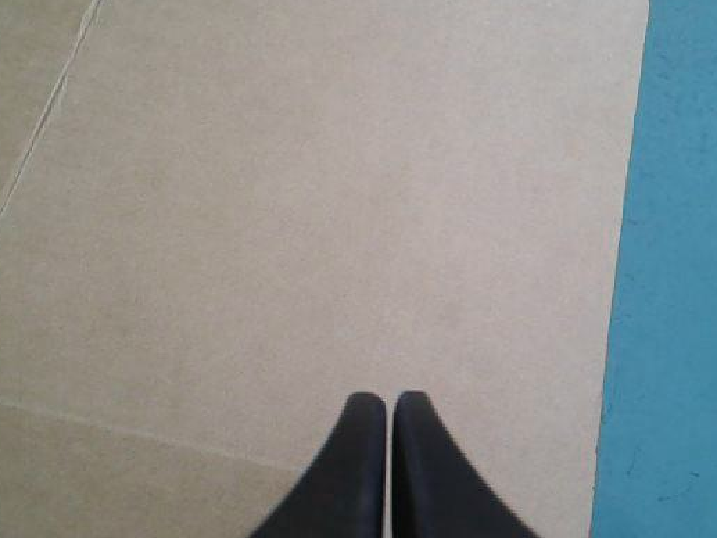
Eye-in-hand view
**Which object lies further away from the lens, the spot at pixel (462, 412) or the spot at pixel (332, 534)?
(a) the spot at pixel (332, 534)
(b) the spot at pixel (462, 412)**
b

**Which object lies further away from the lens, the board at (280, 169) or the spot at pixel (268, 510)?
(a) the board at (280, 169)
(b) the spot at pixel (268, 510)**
a

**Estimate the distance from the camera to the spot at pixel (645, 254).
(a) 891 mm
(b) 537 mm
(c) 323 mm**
c

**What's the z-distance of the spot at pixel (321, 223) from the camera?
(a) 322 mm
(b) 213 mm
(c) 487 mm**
a

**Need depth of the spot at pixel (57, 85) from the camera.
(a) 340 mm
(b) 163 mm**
a

